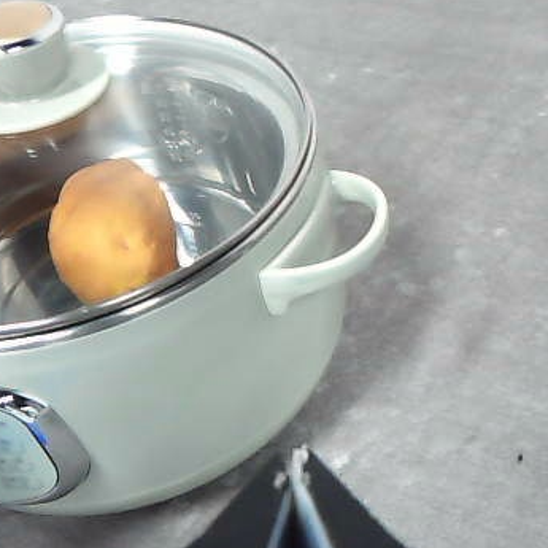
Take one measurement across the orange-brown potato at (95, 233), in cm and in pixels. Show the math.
True size: about 6.1 cm
Edge pixels: (50, 249), (169, 209)
Apparent size = sqrt((169 - 50)^2 + (249 - 209)^2) = 126 px
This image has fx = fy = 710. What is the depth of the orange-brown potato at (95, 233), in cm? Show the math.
Depth = focal length * true size / apparent size = 710 * 6.1 / 126 = 34.4 cm
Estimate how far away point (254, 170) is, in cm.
39.0
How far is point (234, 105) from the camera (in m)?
0.384
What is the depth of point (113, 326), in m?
0.254
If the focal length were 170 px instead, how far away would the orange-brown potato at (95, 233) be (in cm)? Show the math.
Depth = focal length * true size / apparent size = 170 * 6.1 / 126 = 8.2 cm
